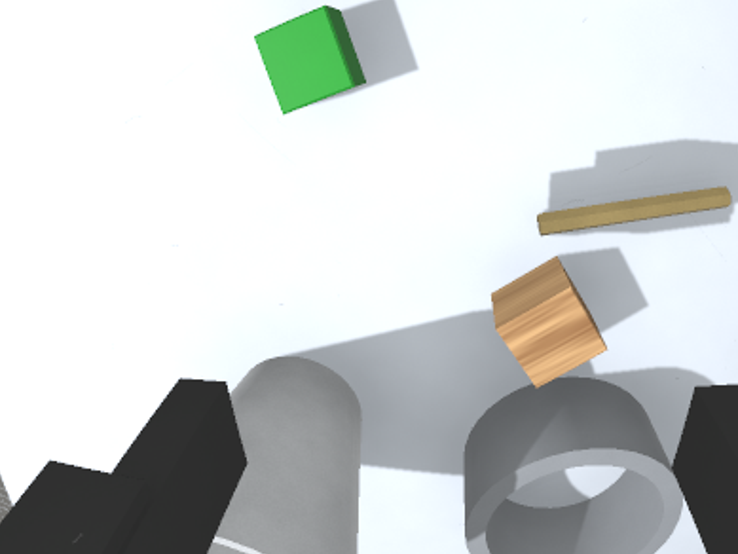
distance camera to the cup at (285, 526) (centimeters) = 14.3
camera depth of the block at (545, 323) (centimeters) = 18.0
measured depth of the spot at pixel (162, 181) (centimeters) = 21.2
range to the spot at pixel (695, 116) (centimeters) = 17.0
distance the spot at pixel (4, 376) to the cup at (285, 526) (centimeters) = 23.8
